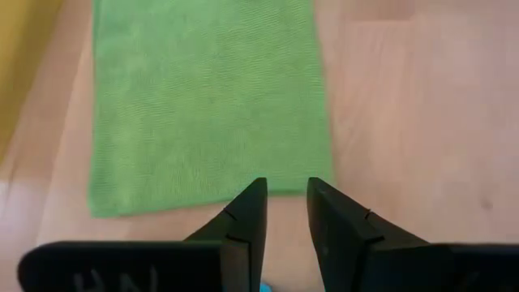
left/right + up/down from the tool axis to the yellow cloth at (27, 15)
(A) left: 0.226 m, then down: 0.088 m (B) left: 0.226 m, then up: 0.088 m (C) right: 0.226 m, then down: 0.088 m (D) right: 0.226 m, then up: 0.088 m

B

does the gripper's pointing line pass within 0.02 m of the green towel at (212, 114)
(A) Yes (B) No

B

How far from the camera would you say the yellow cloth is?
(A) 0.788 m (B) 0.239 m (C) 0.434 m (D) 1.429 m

B

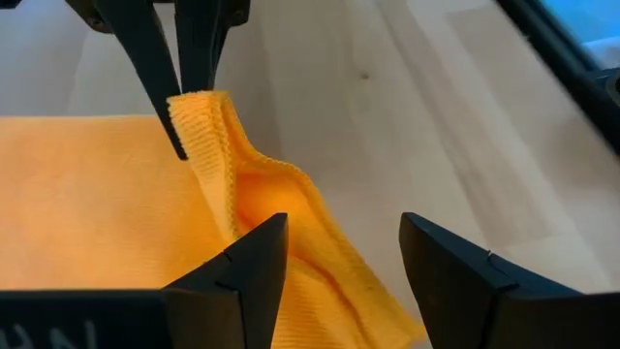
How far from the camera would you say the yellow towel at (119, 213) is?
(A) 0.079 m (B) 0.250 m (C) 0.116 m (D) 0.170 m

D

